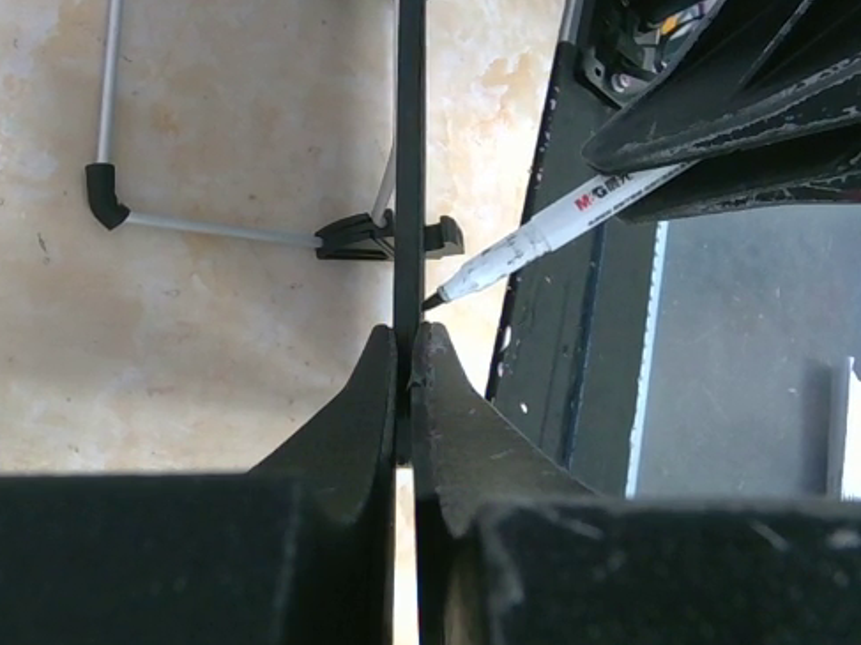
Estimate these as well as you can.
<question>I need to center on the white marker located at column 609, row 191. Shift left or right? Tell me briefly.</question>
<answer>Measured against the claw, the white marker located at column 609, row 191 lies right.</answer>
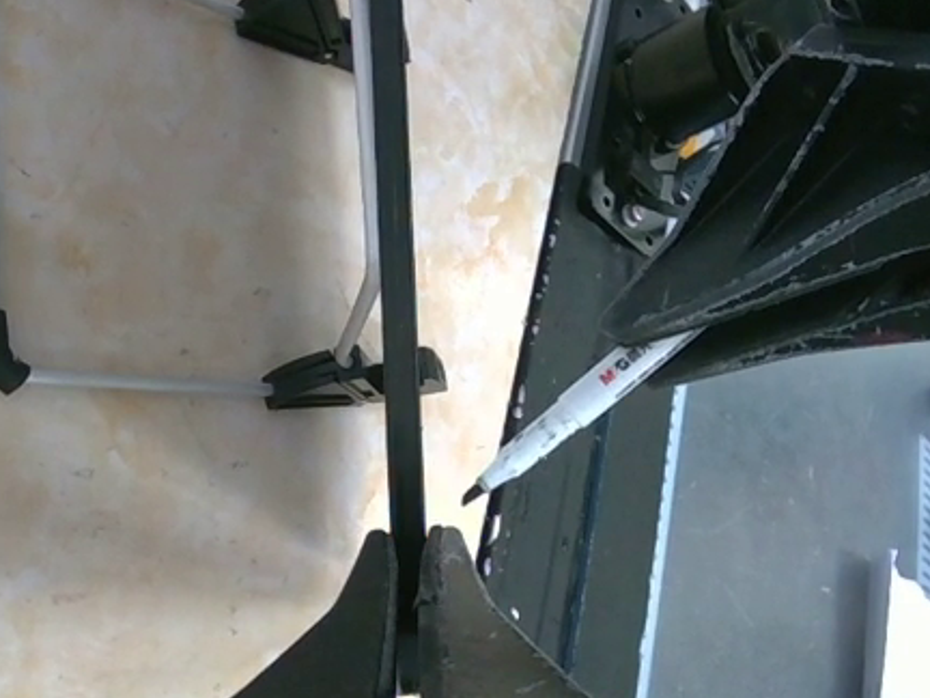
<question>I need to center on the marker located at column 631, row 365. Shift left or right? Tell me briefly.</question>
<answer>Measured against the claw, the marker located at column 631, row 365 lies right.</answer>
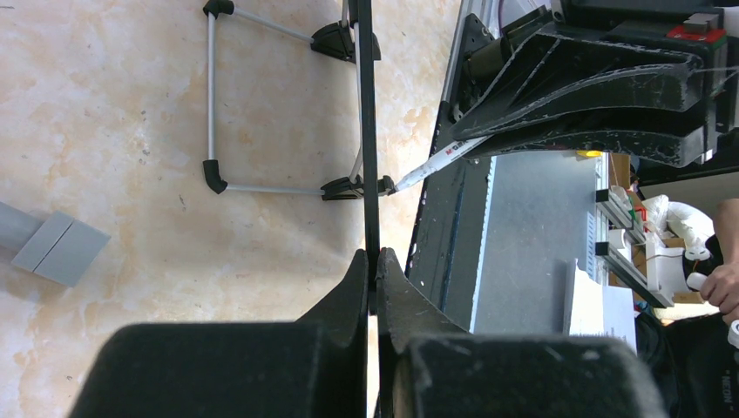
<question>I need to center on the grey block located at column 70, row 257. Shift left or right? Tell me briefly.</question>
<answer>Measured against the claw, the grey block located at column 70, row 257 lies left.</answer>
